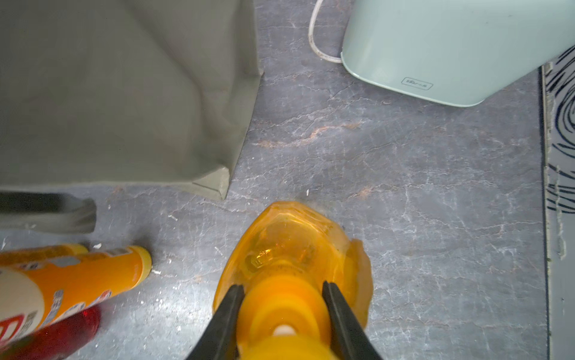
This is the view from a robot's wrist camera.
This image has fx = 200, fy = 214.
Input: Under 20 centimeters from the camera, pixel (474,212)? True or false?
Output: false
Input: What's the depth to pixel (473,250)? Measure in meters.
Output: around 0.284 meters
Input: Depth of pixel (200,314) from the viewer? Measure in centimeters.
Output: around 27.9 centimeters
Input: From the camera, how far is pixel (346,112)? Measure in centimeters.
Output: around 32.4 centimeters
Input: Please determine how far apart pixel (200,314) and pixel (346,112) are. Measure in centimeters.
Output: around 35.3 centimeters
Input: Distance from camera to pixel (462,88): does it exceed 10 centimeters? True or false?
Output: true
